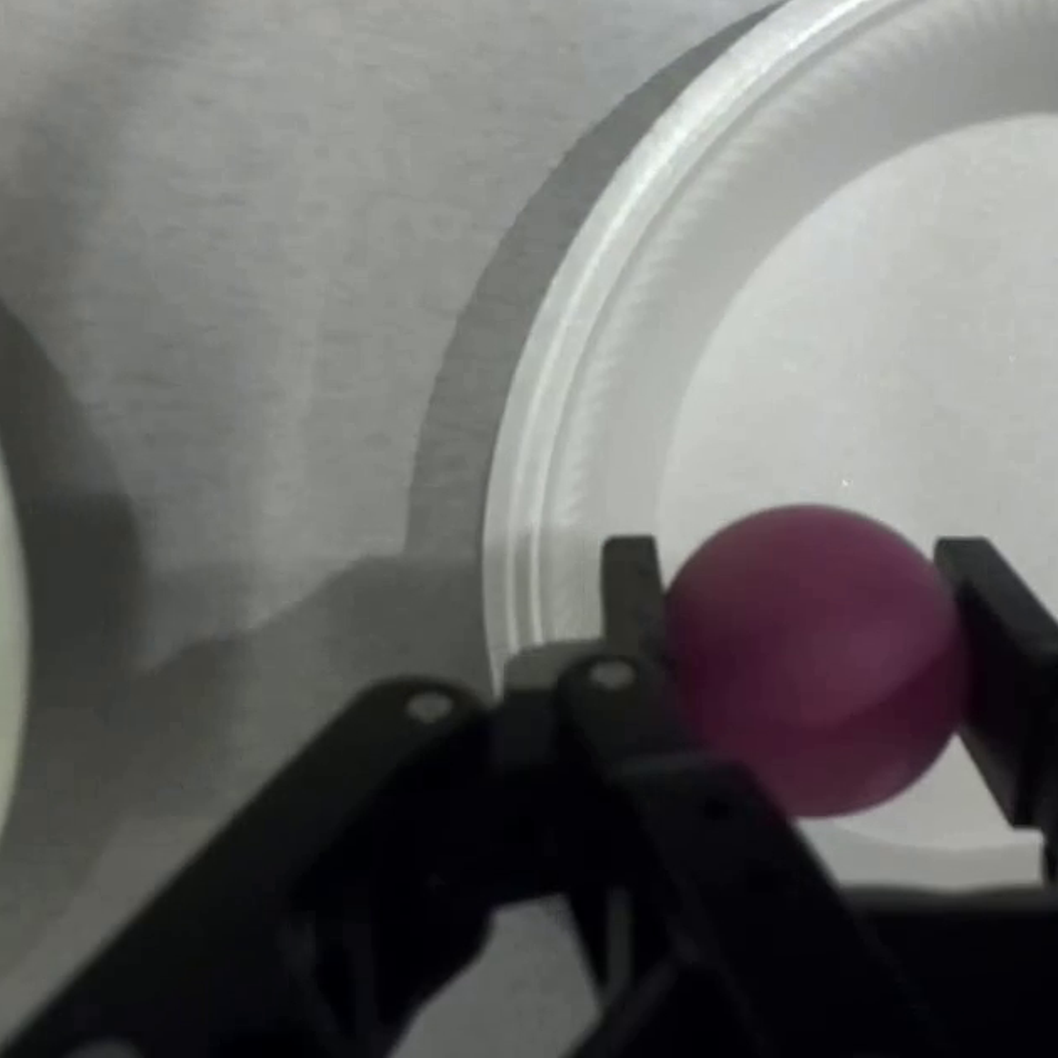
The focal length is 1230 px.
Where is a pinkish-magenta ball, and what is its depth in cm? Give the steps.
Location: (811, 662)
Opposite edges: (696, 550), (939, 754)
Size in the image = √((939 - 696)² + (754 - 550)²) = 317 px
Physical size ≈ 3.7 cm
Depth = focal length × physical size / size in the image = 1230 × 3.7 / 317 = 14.4 cm
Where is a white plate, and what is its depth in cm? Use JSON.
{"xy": [1047, 286], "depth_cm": 23.9}
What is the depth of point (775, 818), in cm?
9.6
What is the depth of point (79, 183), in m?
0.199
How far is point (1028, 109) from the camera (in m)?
0.229
